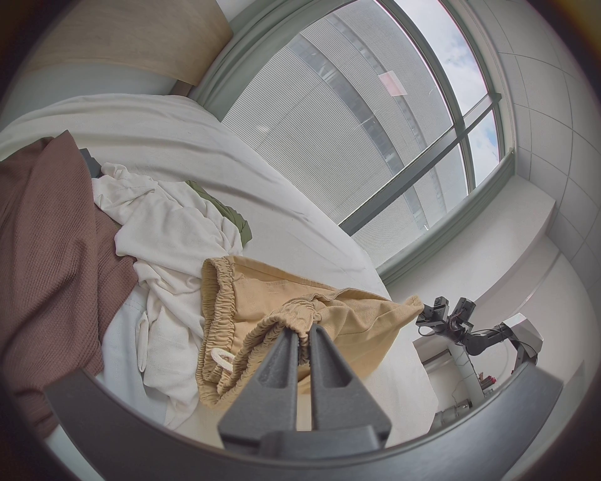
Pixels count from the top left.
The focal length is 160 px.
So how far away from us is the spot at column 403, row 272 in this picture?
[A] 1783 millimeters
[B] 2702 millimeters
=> A
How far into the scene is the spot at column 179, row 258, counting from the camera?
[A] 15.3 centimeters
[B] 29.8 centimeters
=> A
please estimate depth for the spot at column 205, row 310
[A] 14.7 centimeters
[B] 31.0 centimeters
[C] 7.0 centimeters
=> A
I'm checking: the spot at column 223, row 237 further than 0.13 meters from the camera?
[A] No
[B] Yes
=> B
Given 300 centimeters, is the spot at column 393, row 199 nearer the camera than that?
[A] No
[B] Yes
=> B
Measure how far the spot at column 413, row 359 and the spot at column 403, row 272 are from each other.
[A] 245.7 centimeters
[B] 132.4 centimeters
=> B
